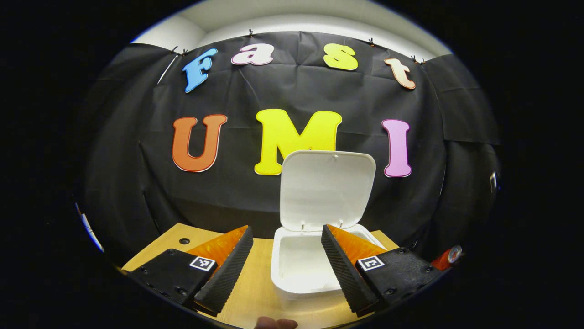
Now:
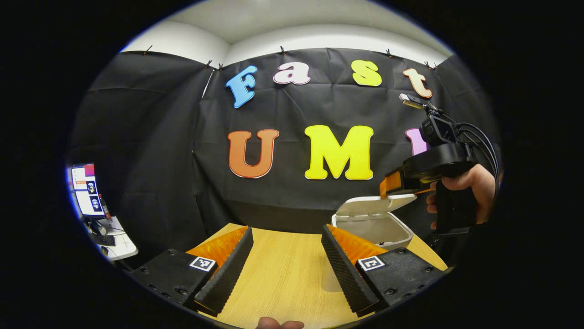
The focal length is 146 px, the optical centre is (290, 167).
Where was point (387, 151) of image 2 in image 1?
[358, 144]
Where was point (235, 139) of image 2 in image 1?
[180, 127]
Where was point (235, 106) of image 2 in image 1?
[186, 90]
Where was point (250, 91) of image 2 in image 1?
[204, 73]
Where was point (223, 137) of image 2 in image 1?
[169, 125]
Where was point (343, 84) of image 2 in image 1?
[311, 66]
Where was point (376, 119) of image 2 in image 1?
[346, 105]
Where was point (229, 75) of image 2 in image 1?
[189, 59]
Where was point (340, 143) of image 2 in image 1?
[299, 131]
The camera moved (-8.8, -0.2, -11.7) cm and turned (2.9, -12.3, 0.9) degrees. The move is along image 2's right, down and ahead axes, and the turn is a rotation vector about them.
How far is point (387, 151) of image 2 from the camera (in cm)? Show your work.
Same point in image 1: (358, 144)
Lens distortion: too large to triangulate
Depth ~ 62.1 cm
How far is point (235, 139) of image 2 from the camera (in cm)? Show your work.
Same point in image 1: (180, 127)
Lens distortion: too large to triangulate
Depth ~ 71.7 cm
